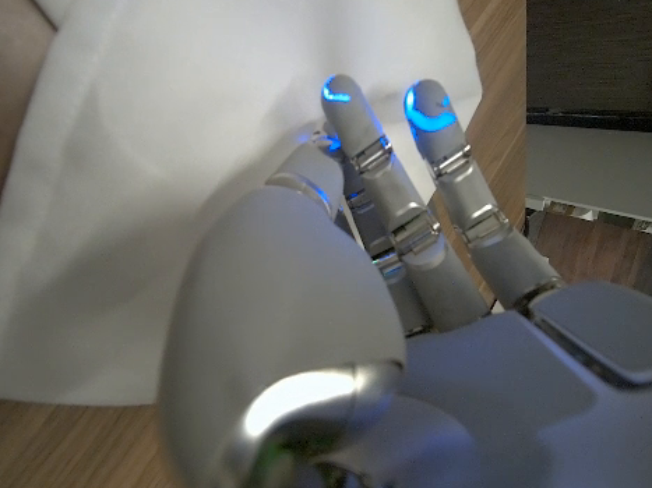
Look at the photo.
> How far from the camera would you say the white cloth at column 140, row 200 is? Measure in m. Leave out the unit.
0.12
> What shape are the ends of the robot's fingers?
The fingertips are rounded, like smooth domes.
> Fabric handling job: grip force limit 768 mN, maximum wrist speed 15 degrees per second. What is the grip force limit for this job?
The grip force limit is 768 mN.
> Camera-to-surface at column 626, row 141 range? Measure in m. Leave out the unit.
1.38
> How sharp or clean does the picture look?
Slightly soft and grainy.
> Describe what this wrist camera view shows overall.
A grey robotic hand with jointed fingers reaches over a piece of white fabric lying on a wood-grain surface. Some of the fingertips show glowing blue light. Darker surfaces and another wood-toned area are visible off to the right.
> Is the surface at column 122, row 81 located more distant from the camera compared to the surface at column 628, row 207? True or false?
false
